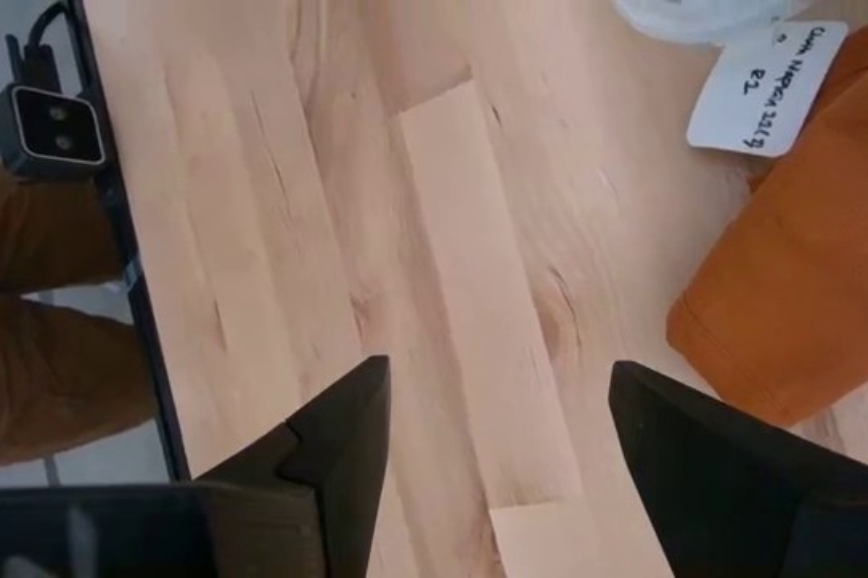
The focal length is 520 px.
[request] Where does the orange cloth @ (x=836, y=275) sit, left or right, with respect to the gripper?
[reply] right
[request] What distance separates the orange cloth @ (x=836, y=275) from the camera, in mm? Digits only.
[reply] 153
